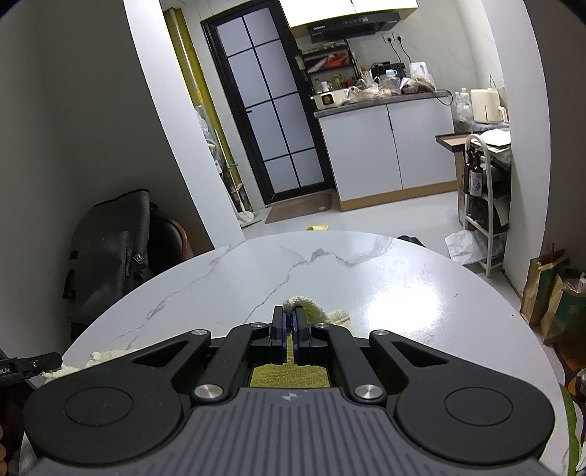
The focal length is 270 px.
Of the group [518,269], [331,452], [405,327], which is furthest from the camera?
[518,269]

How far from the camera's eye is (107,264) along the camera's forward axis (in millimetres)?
621

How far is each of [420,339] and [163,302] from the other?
321 mm

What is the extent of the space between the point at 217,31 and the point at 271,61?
2.025 feet

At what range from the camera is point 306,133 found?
2.269 m

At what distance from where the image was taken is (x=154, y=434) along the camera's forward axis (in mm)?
38

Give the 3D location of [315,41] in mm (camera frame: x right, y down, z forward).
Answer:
(206, -1670, 1720)

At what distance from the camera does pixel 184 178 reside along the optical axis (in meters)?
0.744

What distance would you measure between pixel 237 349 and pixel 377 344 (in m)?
0.045

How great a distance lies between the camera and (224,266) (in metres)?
0.382

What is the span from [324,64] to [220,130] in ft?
3.506

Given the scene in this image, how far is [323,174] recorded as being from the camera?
244.5 centimetres

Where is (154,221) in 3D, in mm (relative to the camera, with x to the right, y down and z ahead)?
(-406, -80, 736)

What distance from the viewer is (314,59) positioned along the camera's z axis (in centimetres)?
180.7

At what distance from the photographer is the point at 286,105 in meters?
2.156

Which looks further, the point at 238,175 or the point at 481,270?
the point at 238,175

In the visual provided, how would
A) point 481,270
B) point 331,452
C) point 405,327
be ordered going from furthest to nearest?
point 481,270, point 405,327, point 331,452

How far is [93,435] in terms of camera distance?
0.108 ft

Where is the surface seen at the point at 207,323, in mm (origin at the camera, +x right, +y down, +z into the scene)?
(-91, 82, 282)

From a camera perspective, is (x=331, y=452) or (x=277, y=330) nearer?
(x=331, y=452)

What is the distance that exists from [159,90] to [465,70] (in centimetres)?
244.1

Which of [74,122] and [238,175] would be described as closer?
[74,122]

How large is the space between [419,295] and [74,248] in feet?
3.016
